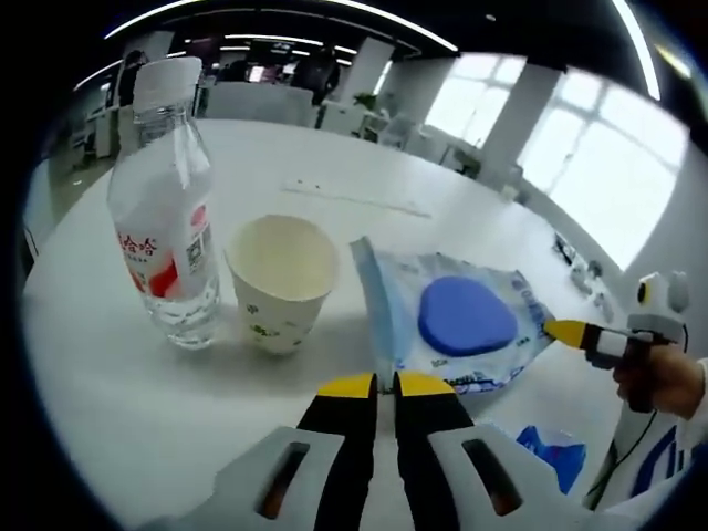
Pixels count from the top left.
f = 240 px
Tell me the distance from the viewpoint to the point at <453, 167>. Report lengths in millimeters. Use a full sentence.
From the lens, the point at <453, 167> is about 2742 mm away.
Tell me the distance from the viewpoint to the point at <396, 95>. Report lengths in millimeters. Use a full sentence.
From the lens, the point at <396, 95> is about 4277 mm away.
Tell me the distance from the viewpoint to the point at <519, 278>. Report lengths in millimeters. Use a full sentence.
From the lens, the point at <519, 278> is about 238 mm away.
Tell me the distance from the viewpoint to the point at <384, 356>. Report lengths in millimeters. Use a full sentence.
From the lens, the point at <384, 356> is about 125 mm away.
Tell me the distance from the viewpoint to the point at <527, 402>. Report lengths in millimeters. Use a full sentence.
From the lens, the point at <527, 402> is about 197 mm away.
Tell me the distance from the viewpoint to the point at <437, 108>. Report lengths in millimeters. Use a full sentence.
From the lens, the point at <437, 108> is about 3363 mm away.
